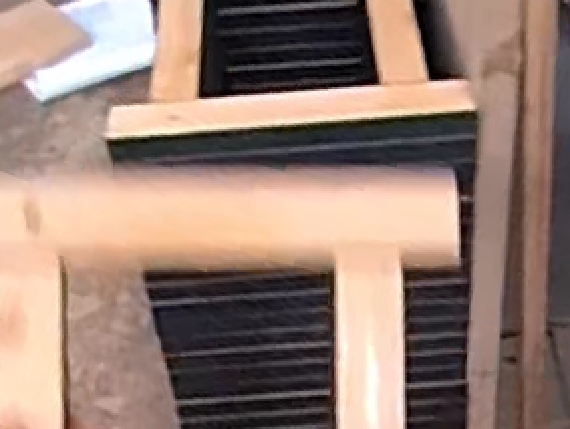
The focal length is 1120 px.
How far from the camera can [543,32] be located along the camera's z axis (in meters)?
0.554

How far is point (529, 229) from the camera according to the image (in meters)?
0.635

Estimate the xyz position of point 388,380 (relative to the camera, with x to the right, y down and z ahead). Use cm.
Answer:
(3.6, 5.7, 38.4)

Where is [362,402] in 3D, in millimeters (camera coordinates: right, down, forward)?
(27, 65, 382)

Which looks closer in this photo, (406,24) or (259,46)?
(406,24)

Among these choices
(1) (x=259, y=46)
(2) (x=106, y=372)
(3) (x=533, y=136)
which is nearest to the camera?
(3) (x=533, y=136)

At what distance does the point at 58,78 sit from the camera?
1607 millimetres

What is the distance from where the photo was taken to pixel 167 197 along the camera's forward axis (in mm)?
411

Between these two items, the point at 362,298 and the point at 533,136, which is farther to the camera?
the point at 533,136

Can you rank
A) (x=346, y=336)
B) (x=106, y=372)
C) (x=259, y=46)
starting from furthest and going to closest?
(x=106, y=372)
(x=259, y=46)
(x=346, y=336)

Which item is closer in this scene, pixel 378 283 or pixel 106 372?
pixel 378 283

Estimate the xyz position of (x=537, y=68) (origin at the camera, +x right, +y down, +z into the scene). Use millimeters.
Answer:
(126, -73, 565)

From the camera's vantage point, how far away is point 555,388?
2.048m

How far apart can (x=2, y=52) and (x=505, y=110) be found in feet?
4.123

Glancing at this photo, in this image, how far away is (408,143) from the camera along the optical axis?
0.576m

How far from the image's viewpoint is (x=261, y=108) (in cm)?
56.7

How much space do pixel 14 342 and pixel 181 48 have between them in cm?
27.4

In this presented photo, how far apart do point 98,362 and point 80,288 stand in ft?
0.276

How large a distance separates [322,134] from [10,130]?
104.6 cm

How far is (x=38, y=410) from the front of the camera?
37.1cm

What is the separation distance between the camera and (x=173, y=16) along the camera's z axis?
638mm

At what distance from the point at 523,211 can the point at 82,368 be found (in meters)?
0.648

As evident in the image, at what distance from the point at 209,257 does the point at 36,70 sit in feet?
4.183
